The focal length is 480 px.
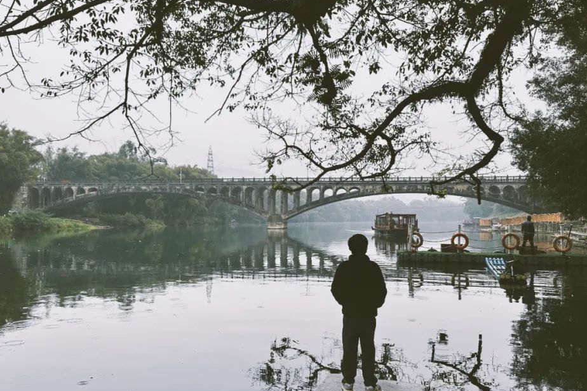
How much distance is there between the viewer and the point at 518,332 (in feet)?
32.3

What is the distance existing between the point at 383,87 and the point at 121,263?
2022 cm

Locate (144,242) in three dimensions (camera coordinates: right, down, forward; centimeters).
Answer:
(-1397, 443, 4486)

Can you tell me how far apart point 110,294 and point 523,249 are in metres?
18.2

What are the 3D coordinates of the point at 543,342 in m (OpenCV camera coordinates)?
(4.66, 2.74, 9.03)

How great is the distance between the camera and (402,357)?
27.2 ft

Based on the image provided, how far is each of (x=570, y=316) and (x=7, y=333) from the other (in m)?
12.5

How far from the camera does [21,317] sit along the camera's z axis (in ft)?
38.6

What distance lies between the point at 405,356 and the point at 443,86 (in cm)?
460

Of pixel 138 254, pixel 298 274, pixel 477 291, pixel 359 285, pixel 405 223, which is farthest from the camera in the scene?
pixel 405 223

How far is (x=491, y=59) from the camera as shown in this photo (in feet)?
23.1

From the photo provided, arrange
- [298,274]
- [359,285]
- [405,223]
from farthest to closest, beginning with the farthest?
[405,223] > [298,274] > [359,285]

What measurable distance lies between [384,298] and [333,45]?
521cm

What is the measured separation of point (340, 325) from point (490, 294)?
20.3ft

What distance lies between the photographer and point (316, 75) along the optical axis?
8206 mm

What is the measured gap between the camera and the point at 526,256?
71.1ft

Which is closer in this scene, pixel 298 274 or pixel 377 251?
pixel 298 274

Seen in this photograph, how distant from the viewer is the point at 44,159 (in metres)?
74.3

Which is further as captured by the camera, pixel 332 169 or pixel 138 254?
pixel 138 254

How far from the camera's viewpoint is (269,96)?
9484 millimetres

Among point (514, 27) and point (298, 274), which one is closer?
point (514, 27)

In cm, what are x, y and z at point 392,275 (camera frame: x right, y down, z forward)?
(413, 333, 2001)

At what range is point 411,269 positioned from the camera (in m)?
21.9
